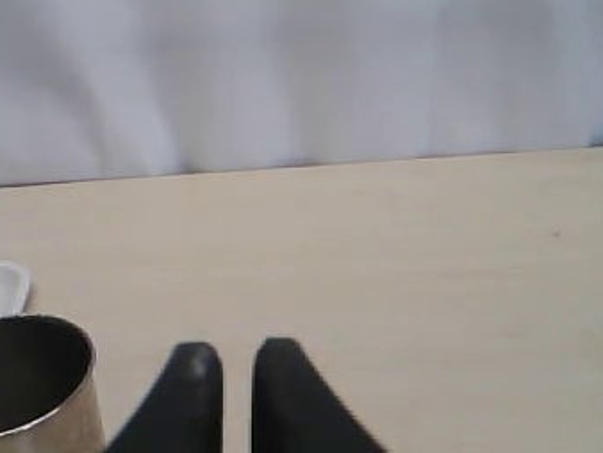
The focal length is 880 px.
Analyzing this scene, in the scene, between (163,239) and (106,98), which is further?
(106,98)

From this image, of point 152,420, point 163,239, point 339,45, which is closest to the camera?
point 152,420

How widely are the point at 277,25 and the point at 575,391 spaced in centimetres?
34.5

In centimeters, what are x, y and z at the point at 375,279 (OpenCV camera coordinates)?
(4.6, 3.3, 56.0)

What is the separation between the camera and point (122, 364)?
1.597ft

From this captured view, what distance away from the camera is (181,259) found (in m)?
0.590

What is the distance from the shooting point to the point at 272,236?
2.020ft

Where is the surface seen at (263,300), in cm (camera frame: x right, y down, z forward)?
(-2.4, 4.5, 54.1)

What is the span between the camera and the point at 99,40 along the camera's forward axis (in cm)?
65.9

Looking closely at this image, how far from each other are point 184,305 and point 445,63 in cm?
29.2

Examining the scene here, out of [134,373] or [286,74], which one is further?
[286,74]

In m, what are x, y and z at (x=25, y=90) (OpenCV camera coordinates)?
(-0.217, -0.108, 0.675)

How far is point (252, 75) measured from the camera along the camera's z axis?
681mm

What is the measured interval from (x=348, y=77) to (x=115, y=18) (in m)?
0.185

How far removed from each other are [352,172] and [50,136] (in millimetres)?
245

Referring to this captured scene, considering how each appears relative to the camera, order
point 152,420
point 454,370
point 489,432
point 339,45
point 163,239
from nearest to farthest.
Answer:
1. point 152,420
2. point 489,432
3. point 454,370
4. point 163,239
5. point 339,45

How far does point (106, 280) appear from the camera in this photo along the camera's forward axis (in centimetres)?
57.0

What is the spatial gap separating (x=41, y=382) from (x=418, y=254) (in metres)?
0.277

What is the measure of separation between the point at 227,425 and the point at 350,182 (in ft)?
0.951

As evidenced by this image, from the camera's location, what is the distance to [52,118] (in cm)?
68.8

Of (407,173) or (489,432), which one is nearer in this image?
(489,432)

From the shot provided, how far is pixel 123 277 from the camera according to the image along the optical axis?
0.573 meters

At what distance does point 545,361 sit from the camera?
0.481m
